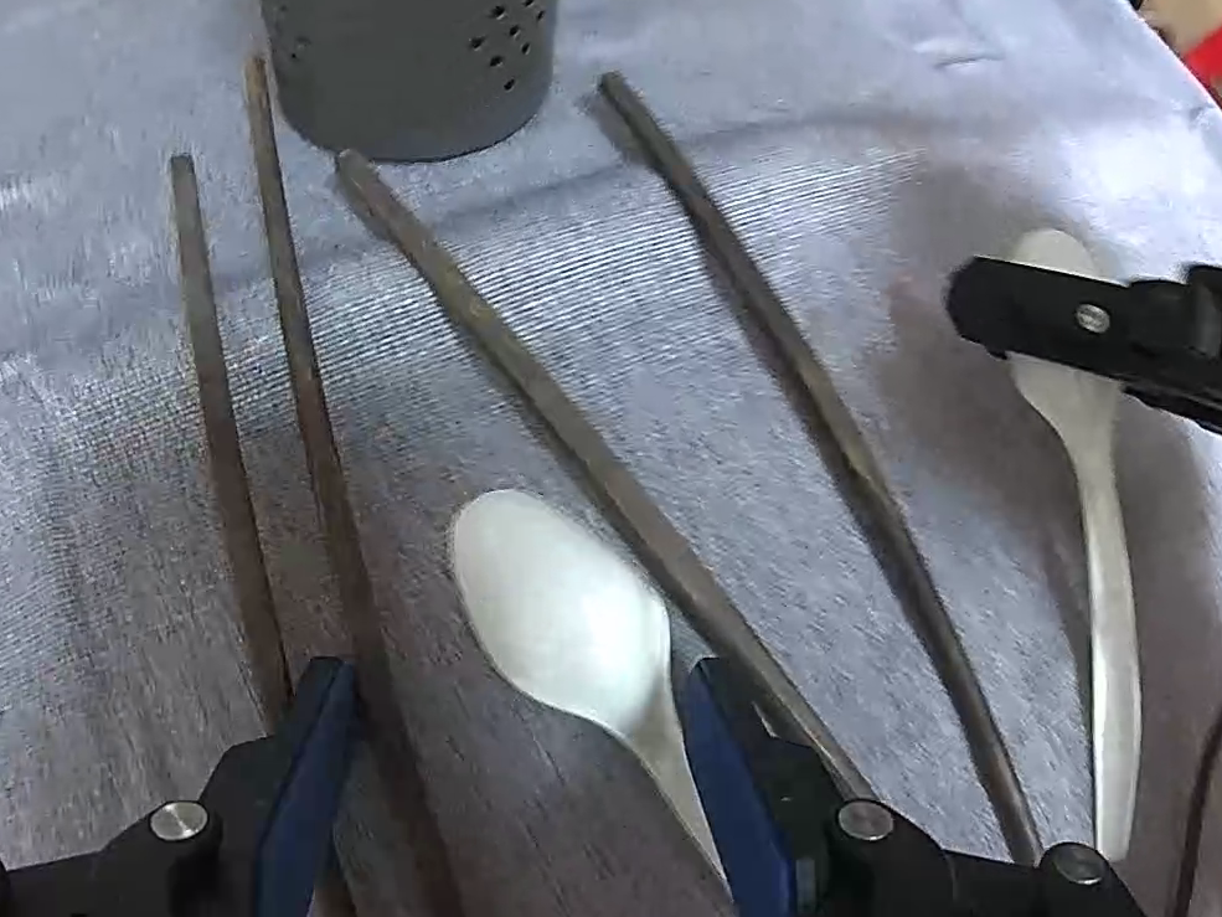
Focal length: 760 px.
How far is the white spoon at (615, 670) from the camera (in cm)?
13.3
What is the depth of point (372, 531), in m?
0.14
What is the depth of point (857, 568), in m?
0.14
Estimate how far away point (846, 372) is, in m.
0.16
